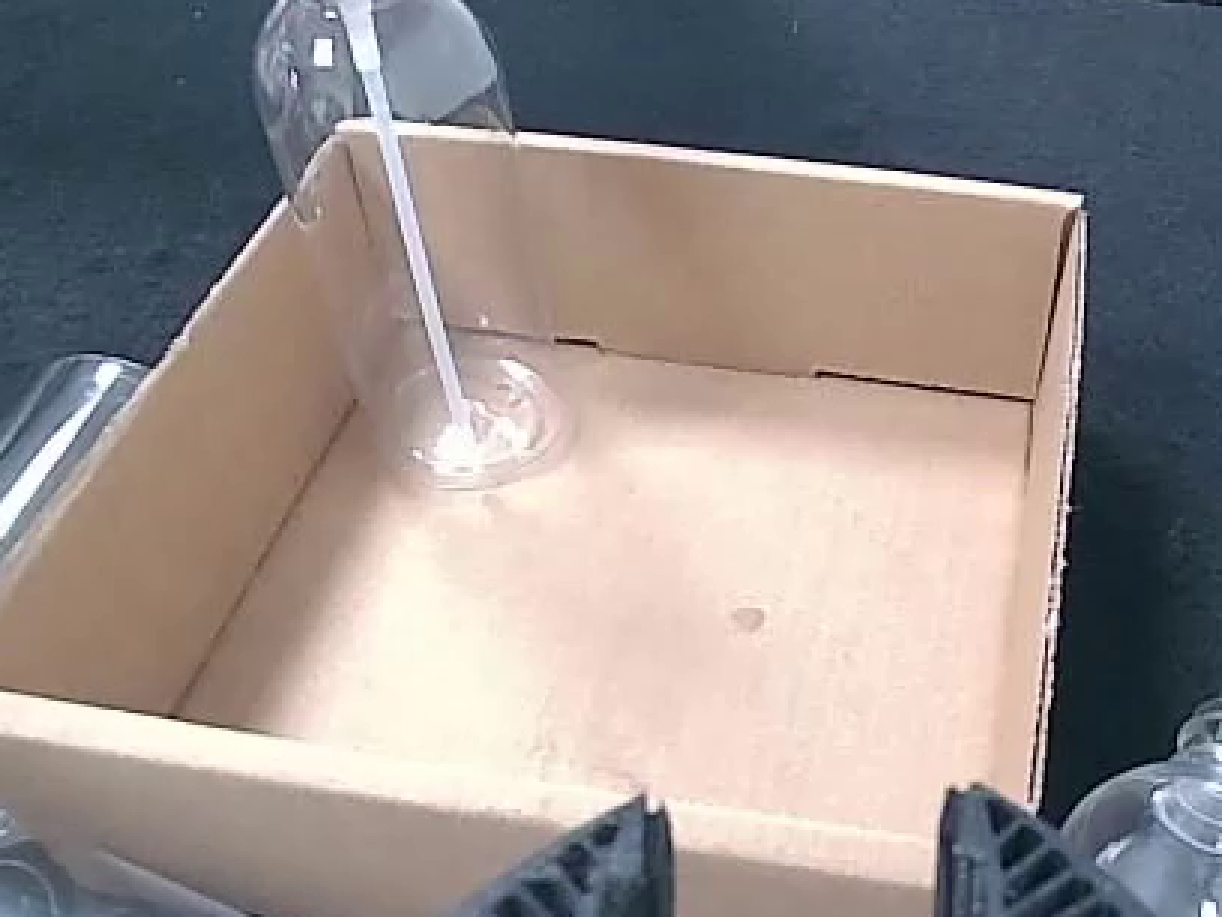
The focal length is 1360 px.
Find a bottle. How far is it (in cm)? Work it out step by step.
Location: (405, 37)
Opposite edges: (291, 208), (516, 161)
Size in pixels = √((516 - 291)² + (208 - 161)²) = 230 px
True size ≈ 4.0 cm
Distance = focal length × true size / size in pixels = 1360 × 4.0 / 230 = 23.7 cm
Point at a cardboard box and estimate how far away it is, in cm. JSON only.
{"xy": [312, 687], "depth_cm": 25.5}
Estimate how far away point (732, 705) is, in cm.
24.9
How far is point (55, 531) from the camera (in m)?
0.214
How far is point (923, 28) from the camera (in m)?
0.394
